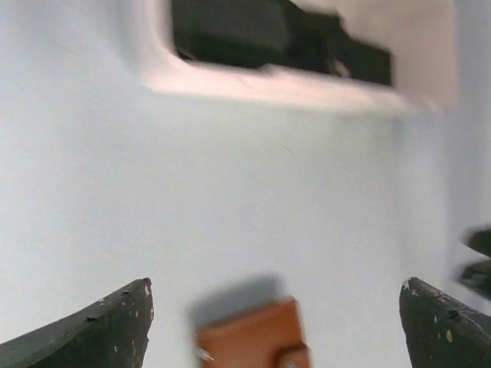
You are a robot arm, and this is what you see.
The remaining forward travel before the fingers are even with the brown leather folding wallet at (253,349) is 4.8 cm.
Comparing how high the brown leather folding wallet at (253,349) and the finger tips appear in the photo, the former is lower.
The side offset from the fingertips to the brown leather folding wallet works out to 1.6 cm to the left.
